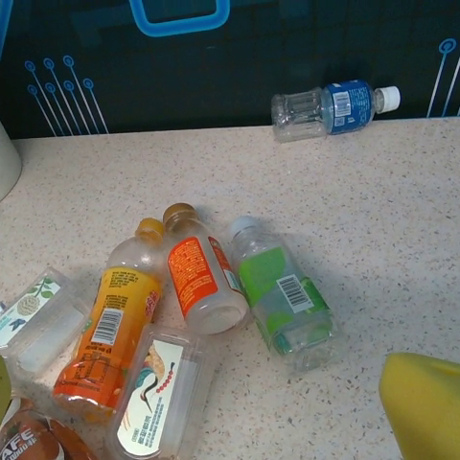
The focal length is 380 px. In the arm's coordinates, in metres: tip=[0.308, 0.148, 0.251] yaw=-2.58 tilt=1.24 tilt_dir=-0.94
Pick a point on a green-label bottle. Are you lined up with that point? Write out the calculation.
Green-label bottle: pixel (282, 292)
Going straight down, the gripper lands: below the image
Offset right in the image ≈ 0.039 m
Offset up in the image ≈ 0.139 m
Image right, in the arm's axes = (cos(yaw), sin(yaw)) = (cos(-2.58), sin(-2.58)) = (-0.846, -0.533)
Image up, in the arm's axes = (-sin(yaw), cos(yaw)) = (0.533, -0.846)
Move = offset right × image right + offset up × image up = 0.039 × (-0.846, -0.533) + 0.139 × (0.533, -0.846) = (0.041, -0.138) m
Target = tip + move = (0.308, 0.148) + (0.041, -0.138) = (0.349, 0.010) m
Length of the move = √(0.041² + (-0.138)²) = 0.144 m
Lined up (within 0.02 m)? 0.144 ≥ 0.02, so no
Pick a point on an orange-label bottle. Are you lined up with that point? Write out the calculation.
Orange-label bottle: pixel (200, 273)
Going straight down, the gripper lands: below the image
Offset right in the image ≈ -0.028 m
Offset up in the image ≈ 0.166 m
Image right, in the arm's axes = (cos(yaw), sin(yaw)) = (cos(-2.58), sin(-2.58)) = (-0.846, -0.533)
Image up, in the arm's axes = (-sin(yaw), cos(yaw)) = (0.533, -0.846)
Move = offset right × image right + offset up × image up = -0.028 × (-0.846, -0.533) + 0.166 × (0.533, -0.846) = (0.112, -0.126) m
Target = tip + move = (0.308, 0.148) + (0.112, -0.126) = (0.420, 0.022) m
Length of the move = √(0.112² + (-0.126)²) = 0.169 m
Lined up (within 0.02 m)? 0.169 ≥ 0.02, so no
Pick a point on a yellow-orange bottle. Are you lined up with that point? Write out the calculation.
Yellow-orange bottle: pixel (114, 321)
Going straight down, the gripper lands: below the image
Offset right in the image ≈ -0.104 m
Offset up in the image ≈ 0.131 m
Image right, in the arm's axes = (cos(yaw), sin(yaw)) = (cos(-2.58), sin(-2.58)) = (-0.846, -0.533)
Image up, in the arm's axes = (-sin(yaw), cos(yaw)) = (0.533, -0.846)
Move = offset right × image right + offset up × image up = -0.104 × (-0.846, -0.533) + 0.131 × (0.533, -0.846) = (0.158, -0.055) m
Target = tip + move = (0.308, 0.148) + (0.158, -0.055) = (0.466, 0.093) m
Length of the move = √(0.158² + (-0.055)²) = 0.167 m
Lined up (within 0.02 m)? 0.167 ≥ 0.02, so no
